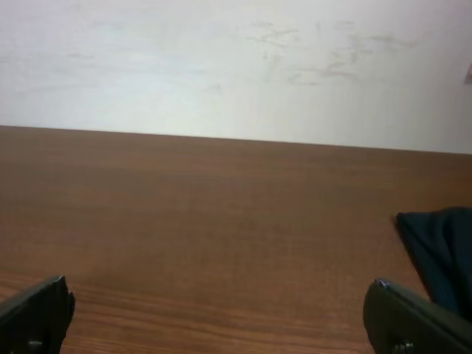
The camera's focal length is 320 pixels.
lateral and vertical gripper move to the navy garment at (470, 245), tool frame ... 276mm to the right, then 142mm down
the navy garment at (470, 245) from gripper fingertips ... 377mm
